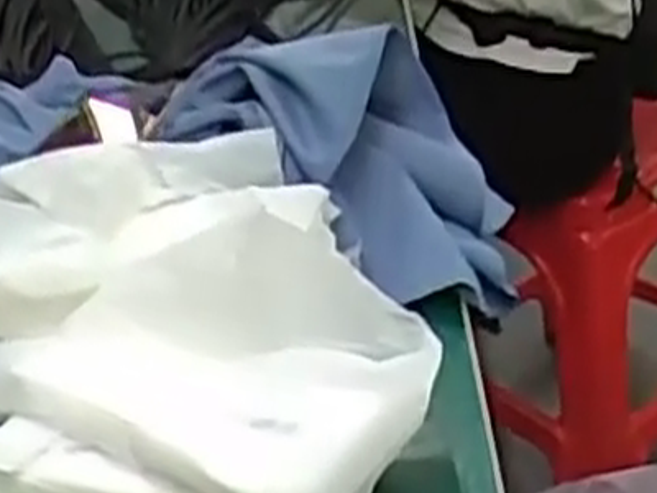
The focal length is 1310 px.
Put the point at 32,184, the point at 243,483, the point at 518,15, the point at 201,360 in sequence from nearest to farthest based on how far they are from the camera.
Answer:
the point at 243,483, the point at 201,360, the point at 32,184, the point at 518,15

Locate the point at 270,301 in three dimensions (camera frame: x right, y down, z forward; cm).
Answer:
(-2.6, 2.4, 58.4)

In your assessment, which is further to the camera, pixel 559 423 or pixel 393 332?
pixel 559 423

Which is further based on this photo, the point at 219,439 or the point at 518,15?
the point at 518,15

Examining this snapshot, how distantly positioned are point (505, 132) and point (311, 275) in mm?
737

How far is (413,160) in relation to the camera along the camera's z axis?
76.7 centimetres

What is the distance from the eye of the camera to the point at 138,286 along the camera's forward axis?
607mm

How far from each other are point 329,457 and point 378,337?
3.08 inches

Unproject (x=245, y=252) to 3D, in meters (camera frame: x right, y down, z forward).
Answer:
(-0.037, 0.003, 0.586)

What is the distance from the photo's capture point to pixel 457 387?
2.166 ft

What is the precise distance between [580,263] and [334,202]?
2.800ft

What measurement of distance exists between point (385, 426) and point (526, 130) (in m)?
0.796

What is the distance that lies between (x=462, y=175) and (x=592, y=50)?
1.921ft

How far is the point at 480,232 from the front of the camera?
2.605 ft

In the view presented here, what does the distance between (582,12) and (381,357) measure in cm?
77.3

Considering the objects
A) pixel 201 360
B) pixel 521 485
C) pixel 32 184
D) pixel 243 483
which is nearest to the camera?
pixel 243 483

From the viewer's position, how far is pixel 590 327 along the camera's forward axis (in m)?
1.594

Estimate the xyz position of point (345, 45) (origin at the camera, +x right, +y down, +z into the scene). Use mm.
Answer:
(10, -110, 732)

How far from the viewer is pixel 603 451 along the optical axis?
1.668 meters

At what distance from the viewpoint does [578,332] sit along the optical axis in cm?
157.8

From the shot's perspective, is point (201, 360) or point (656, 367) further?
point (656, 367)

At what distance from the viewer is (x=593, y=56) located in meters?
1.314

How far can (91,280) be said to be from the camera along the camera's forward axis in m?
0.649
